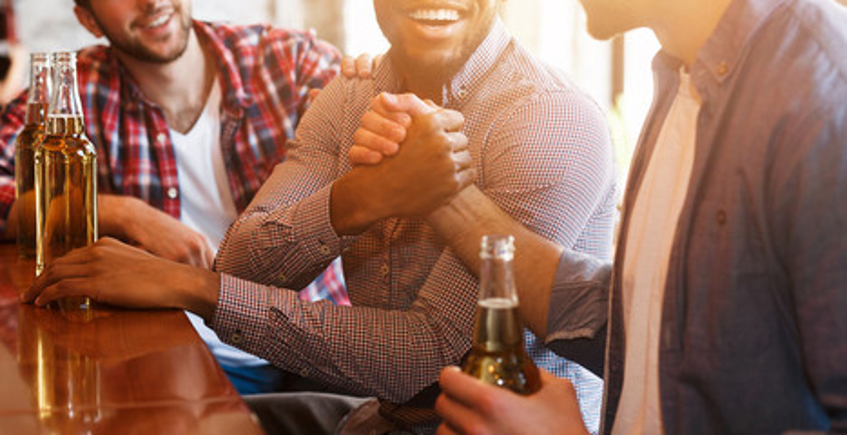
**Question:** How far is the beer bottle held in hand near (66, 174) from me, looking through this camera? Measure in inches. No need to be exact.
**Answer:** roughly 54 inches

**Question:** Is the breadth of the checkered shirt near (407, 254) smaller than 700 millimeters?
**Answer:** yes

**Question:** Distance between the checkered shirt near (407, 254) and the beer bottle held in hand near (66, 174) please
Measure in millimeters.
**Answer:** roughly 339 millimeters

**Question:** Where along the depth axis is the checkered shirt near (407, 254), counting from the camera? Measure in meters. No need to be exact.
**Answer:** roughly 1.43 meters

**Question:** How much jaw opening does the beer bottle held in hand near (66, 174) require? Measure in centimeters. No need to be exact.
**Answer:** roughly 6 centimeters

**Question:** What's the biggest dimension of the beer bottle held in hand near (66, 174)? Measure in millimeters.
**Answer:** roughly 242 millimeters

